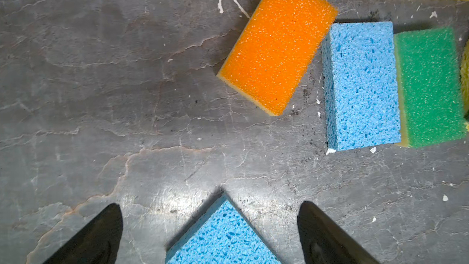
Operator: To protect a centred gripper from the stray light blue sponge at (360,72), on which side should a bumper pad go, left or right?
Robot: right
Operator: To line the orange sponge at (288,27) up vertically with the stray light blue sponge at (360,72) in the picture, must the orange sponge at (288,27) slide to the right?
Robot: yes
